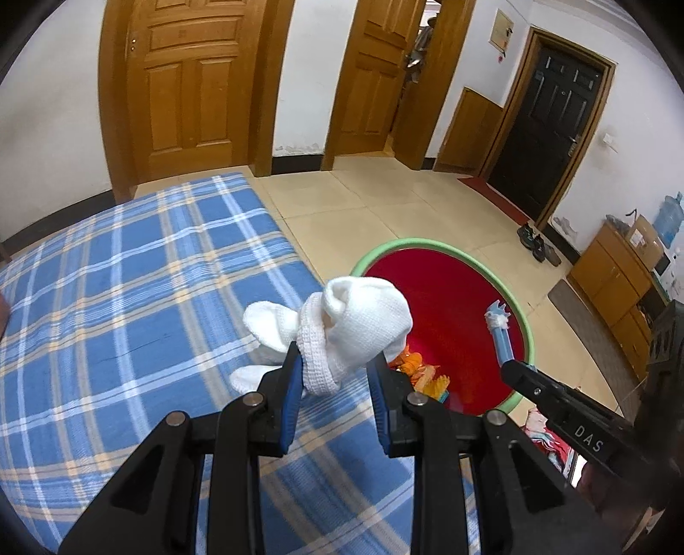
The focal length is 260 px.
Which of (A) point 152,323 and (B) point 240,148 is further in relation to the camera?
(B) point 240,148

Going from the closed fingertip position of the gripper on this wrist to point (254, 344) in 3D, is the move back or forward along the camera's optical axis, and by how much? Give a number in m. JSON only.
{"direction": "forward", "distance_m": 0.055}

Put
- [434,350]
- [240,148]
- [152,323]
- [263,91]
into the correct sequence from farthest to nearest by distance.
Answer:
[240,148] > [263,91] > [434,350] > [152,323]

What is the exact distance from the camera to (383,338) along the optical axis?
0.093 meters

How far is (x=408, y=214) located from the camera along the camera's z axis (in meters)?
1.498

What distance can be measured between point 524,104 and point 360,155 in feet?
6.291

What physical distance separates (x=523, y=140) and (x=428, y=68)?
1.278 m

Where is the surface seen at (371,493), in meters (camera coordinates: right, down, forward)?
(0.021, 0.135, 0.127)

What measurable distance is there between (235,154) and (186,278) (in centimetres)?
160.5

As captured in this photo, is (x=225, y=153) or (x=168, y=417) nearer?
(x=168, y=417)

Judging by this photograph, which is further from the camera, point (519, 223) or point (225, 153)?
point (519, 223)

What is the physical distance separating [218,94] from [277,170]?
2.097 ft

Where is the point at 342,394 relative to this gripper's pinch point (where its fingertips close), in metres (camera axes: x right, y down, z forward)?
(0.003, 0.044, 0.043)

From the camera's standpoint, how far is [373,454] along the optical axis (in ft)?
0.482

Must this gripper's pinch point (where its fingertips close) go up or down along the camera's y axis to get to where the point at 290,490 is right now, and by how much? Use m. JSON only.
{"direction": "down", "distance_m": 0.092}

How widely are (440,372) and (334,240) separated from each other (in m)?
0.864

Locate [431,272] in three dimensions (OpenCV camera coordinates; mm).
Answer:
(135, -15, 368)

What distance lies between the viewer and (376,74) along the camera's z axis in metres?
1.545

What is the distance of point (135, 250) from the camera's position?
0.217 meters

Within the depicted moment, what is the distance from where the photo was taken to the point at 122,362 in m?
0.145

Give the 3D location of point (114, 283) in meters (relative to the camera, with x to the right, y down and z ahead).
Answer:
(-0.217, 0.001, 0.186)

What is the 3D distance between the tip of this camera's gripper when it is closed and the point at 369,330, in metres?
0.044

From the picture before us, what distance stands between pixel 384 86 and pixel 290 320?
229.4 cm

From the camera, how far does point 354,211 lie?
140.0 centimetres

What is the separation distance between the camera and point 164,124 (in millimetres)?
1075

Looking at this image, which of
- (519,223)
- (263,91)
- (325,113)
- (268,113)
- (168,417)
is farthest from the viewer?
(519,223)

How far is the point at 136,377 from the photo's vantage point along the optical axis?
142 mm
